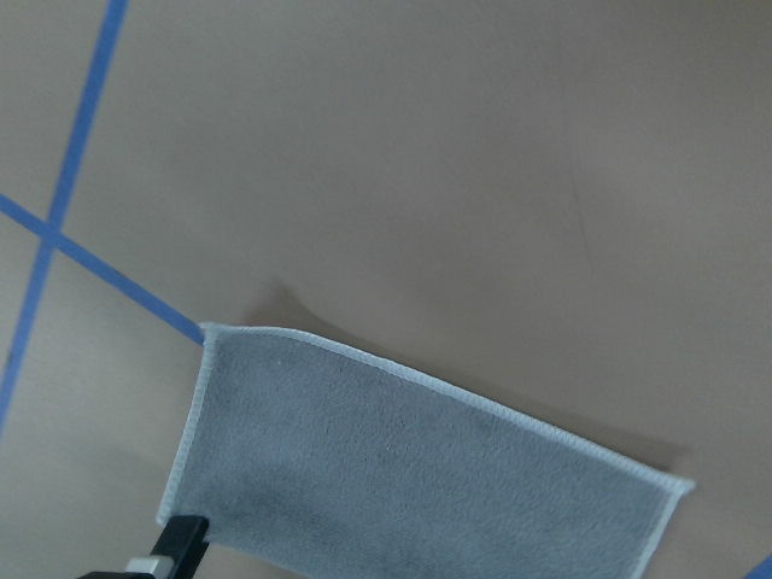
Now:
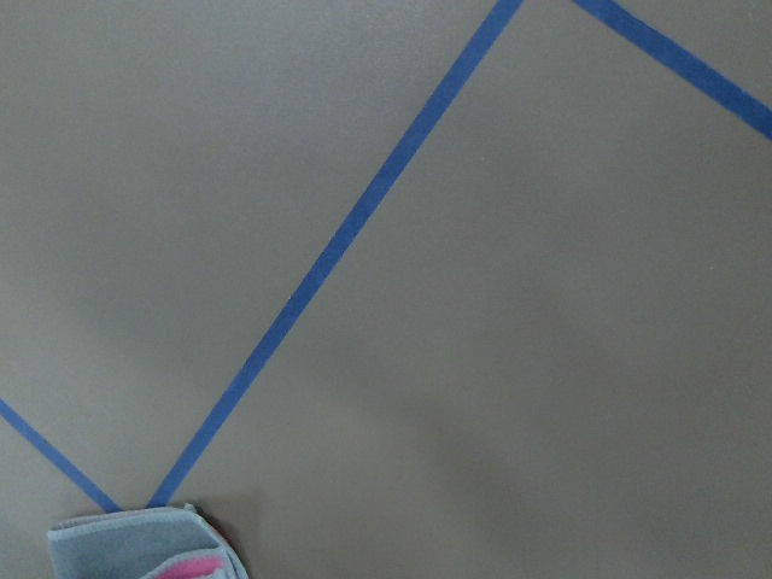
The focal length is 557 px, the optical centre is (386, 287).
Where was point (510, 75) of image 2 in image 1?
out of view
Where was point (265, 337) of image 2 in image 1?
out of view
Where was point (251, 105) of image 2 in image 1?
out of view
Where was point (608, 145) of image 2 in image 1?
out of view
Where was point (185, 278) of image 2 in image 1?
out of view
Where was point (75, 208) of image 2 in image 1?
out of view
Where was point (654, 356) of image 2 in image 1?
out of view
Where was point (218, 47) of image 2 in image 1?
out of view
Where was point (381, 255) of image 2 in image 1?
out of view
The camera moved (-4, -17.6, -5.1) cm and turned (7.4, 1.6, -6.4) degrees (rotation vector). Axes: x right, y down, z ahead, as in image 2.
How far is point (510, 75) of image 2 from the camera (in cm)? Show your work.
In image 1: out of view, so can't triangulate
Estimated depth ≈ 26.8 cm
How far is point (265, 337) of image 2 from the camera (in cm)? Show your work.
In image 1: out of view, so can't triangulate
Estimated depth ≈ 31.7 cm
